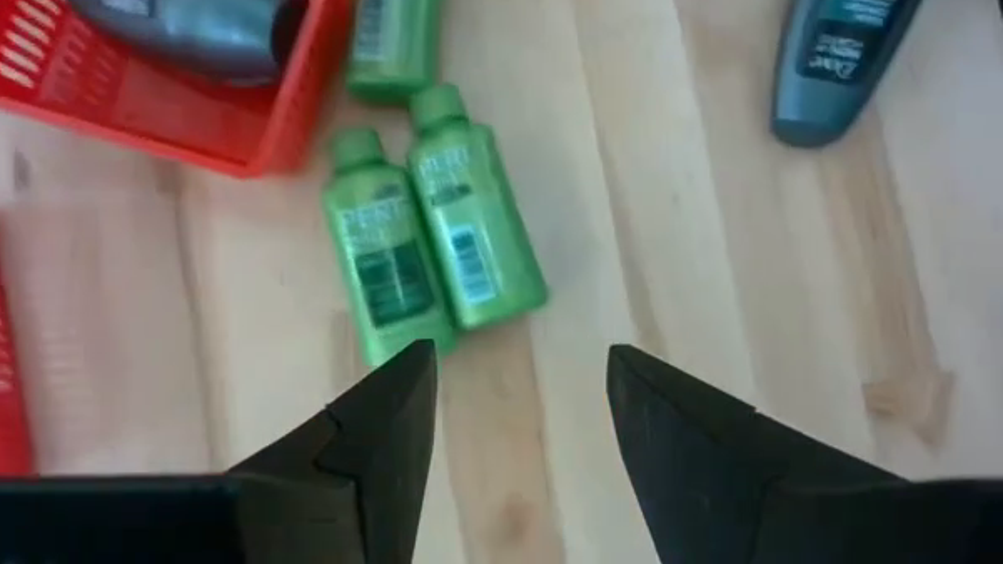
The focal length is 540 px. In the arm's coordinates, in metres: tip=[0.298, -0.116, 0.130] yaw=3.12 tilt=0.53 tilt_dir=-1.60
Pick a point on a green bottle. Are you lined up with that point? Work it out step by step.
Green bottle: at (496, 284)
Spot straight below the gripper: (497, 367)
Gap right in the image ≈ -0.002 m
Gap up in the image ≈ 0.032 m
Image right, in the arm's axes = (cos(yaw), sin(yaw)) = (cos(3.12), sin(3.12)) = (-1.000, 0.022)
Image up, in the arm's axes = (-sin(yaw), cos(yaw)) = (-0.022, -1.000)
Move = gap right × image right + gap up × image up = -0.002 × (-1.000, 0.022) + 0.032 × (-0.022, -1.000) = (0.001, -0.032) m
New position = tip + move = (0.298, -0.116) + (0.001, -0.032) = (0.299, -0.148) m
Length of the move = √(0.001² + (-0.032)²) = 0.032 m
Lined up (within 0.02 m)? 0.032 ≥ 0.02, so no
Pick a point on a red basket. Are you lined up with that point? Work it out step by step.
Red basket: at (25, 62)
Spot straight below the gripper: (497, 367)
Gap right in the image ≈ -0.203 m
Gap up in the image ≈ 0.130 m
Image right, in the arm's axes = (cos(yaw), sin(yaw)) = (cos(3.12), sin(3.12)) = (-1.000, 0.022)
Image up, in the arm's axes = (-sin(yaw), cos(yaw)) = (-0.022, -1.000)
Move = gap right × image right + gap up × image up = -0.203 × (-1.000, 0.022) + 0.130 × (-0.022, -1.000) = (0.200, -0.134) m
New position = tip + move = (0.298, -0.116) + (0.200, -0.134) = (0.498, -0.250) m
Length of the move = √(0.200² + (-0.134)²) = 0.241 m
Lined up (within 0.02 m)? 0.241 ≥ 0.02, so no
